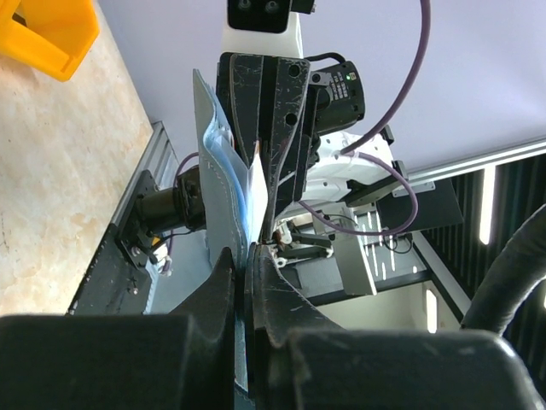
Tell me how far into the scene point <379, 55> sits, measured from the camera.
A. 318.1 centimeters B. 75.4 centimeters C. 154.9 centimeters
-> B.
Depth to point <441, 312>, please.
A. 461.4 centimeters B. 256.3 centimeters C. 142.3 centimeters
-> A.
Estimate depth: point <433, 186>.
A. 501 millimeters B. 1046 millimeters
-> B.
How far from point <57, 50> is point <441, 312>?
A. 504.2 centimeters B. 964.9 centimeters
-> A.
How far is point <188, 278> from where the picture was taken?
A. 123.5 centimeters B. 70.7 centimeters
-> B.
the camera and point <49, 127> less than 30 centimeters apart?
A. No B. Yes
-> A.
